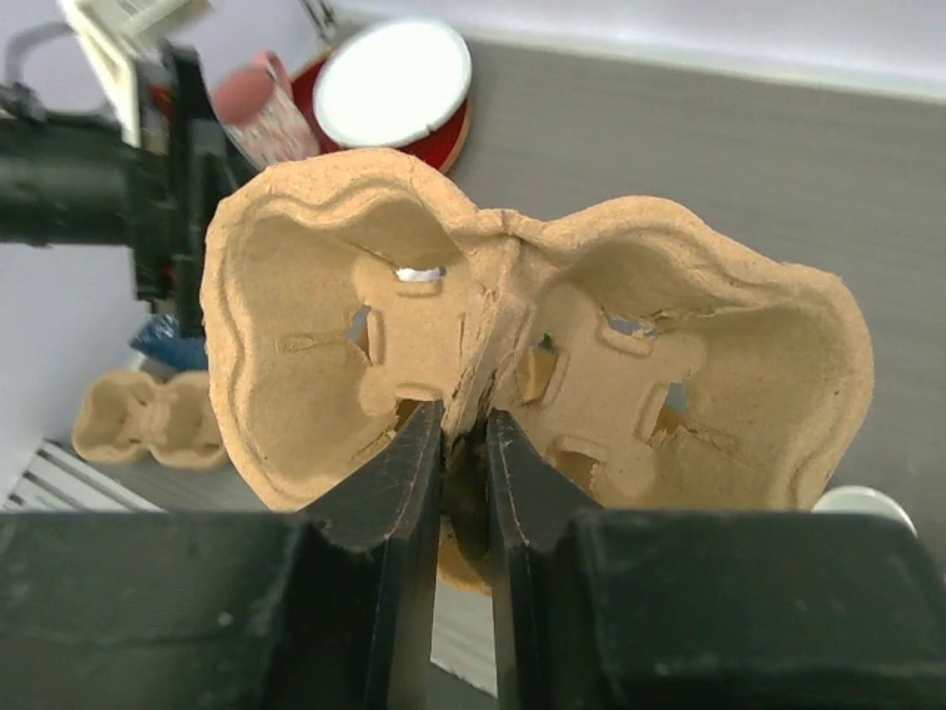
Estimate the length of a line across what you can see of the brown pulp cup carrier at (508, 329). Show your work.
Actual size ≈ 17.8 cm
Opposite edges: (207, 330), (865, 328)
Size in pixels = sqrt((865 - 207)^2 + (330 - 328)^2) = 658 px
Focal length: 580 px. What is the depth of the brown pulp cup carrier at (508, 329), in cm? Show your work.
Depth = focal length * actual size / size in pixels = 580 * 17.8 / 658 = 15.7 cm
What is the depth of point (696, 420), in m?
0.167
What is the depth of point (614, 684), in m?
0.033
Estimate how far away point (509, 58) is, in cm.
75.0
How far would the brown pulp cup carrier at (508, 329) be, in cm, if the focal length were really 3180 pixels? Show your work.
Depth = focal length * actual size / size in pixels = 3180 * 17.8 / 658 = 86.0 cm
